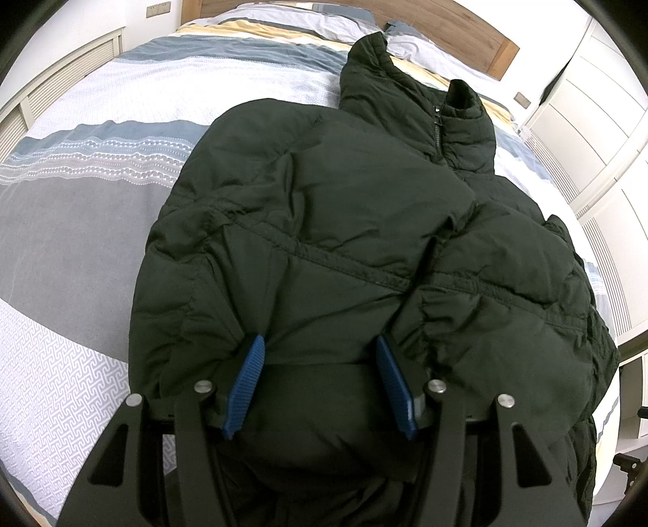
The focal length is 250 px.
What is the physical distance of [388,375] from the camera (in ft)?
0.302

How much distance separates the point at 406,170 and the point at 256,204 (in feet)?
0.291

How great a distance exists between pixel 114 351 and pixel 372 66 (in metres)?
0.439

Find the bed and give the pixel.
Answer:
(73, 227)

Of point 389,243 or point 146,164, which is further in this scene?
point 146,164

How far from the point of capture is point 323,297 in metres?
0.114

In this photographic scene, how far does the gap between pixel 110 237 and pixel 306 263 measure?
0.570 feet

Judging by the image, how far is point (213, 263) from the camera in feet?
0.375

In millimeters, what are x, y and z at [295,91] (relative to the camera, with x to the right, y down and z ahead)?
(-40, -293, 323)

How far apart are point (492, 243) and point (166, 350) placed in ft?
0.584

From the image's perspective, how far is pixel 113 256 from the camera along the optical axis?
0.478 ft

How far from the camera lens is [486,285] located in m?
0.111

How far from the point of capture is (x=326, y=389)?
99 mm

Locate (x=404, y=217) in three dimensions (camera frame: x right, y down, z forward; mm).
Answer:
(44, -29, 123)

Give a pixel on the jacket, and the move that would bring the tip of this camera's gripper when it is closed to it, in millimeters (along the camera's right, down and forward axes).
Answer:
[324,227], offset (2, -57, -11)

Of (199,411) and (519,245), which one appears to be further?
(519,245)

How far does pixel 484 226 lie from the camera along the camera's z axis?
0.397 feet

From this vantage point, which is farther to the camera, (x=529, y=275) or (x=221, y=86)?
(x=221, y=86)

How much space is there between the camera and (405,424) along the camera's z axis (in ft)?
0.213
